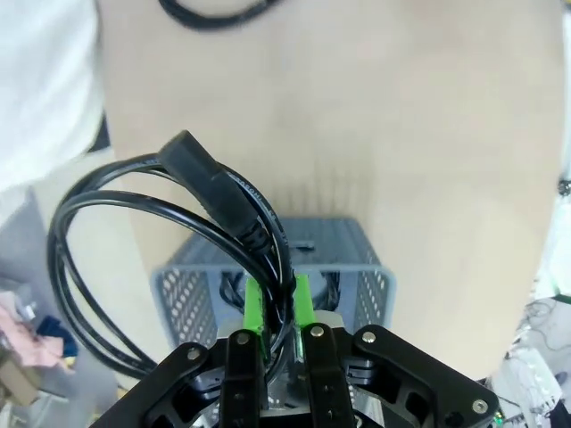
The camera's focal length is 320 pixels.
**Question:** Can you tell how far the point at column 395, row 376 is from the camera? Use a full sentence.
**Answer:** Measured from the camera, the point at column 395, row 376 is 9.0 cm away.

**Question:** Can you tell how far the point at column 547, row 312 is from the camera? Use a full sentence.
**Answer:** Measured from the camera, the point at column 547, row 312 is 154.0 cm away.

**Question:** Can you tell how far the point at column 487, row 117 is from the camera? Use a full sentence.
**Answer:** Measured from the camera, the point at column 487, row 117 is 31.9 cm away.

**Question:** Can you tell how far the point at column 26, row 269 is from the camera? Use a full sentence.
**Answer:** Measured from the camera, the point at column 26, row 269 is 161.0 cm away.

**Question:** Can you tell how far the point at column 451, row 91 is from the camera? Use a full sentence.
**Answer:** Measured from the camera, the point at column 451, row 91 is 31.2 cm away.

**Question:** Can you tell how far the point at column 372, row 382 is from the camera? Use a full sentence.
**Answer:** Measured from the camera, the point at column 372, row 382 is 9.9 cm away.

